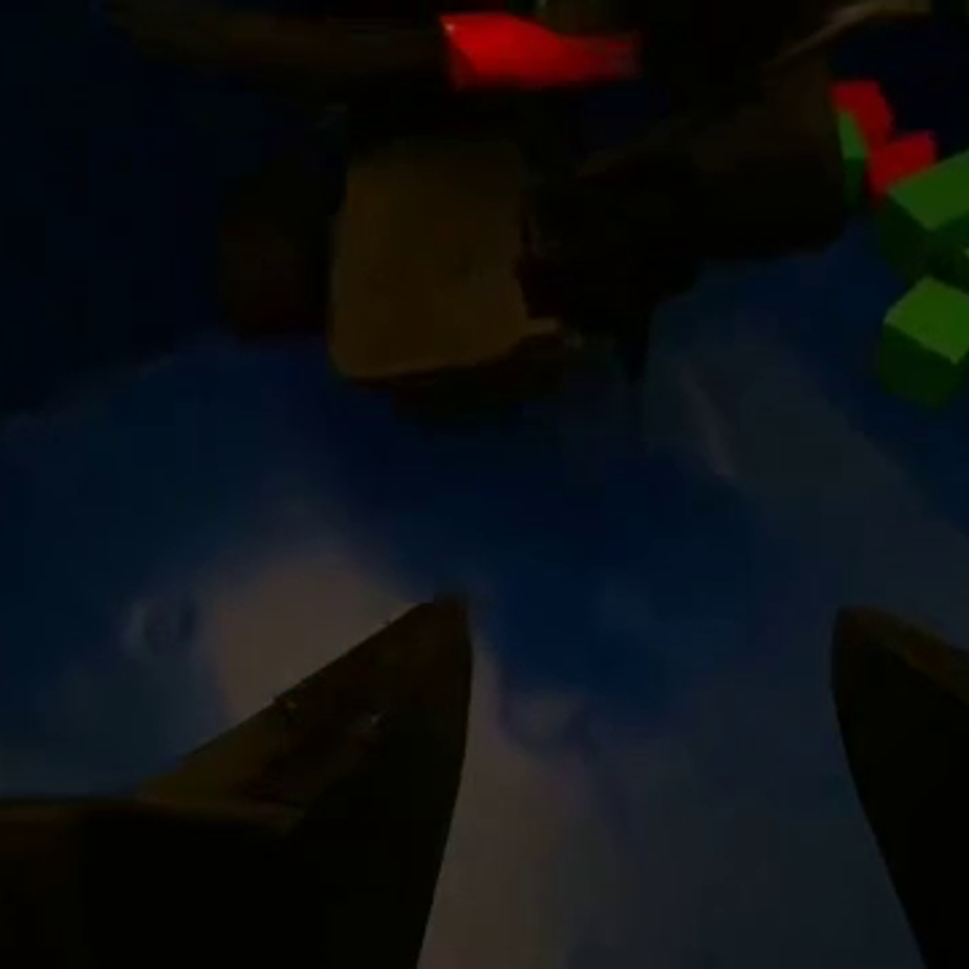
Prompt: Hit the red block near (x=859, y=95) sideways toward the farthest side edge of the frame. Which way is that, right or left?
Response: Left

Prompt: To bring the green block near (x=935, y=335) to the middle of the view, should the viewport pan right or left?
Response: Right

